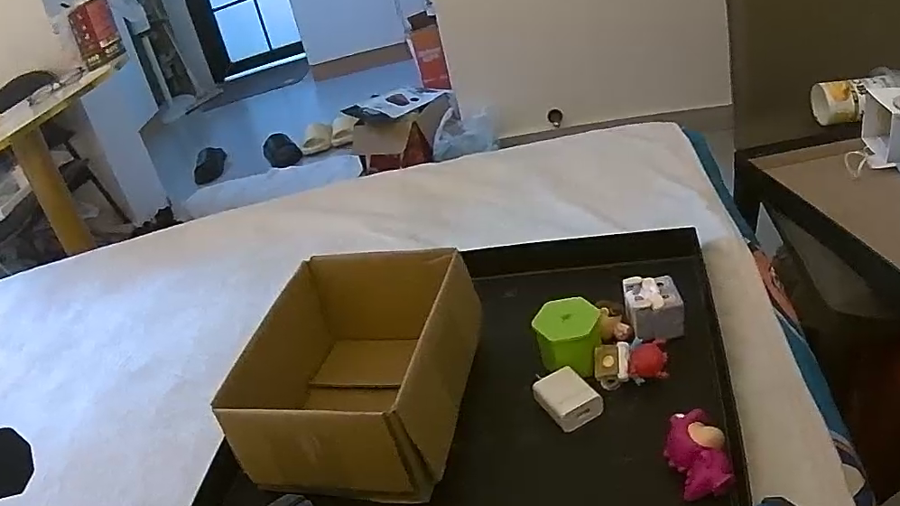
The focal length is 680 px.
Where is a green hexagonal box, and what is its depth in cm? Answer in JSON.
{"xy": [564, 331], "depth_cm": 52.4}
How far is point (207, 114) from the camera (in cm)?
283.1
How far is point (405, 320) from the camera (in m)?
0.582
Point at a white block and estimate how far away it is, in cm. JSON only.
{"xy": [567, 398], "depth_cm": 50.3}
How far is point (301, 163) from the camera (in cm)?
207.6
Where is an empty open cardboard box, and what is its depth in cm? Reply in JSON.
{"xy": [350, 376], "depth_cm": 57.7}
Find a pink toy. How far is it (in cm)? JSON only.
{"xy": [699, 453], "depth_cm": 43.6}
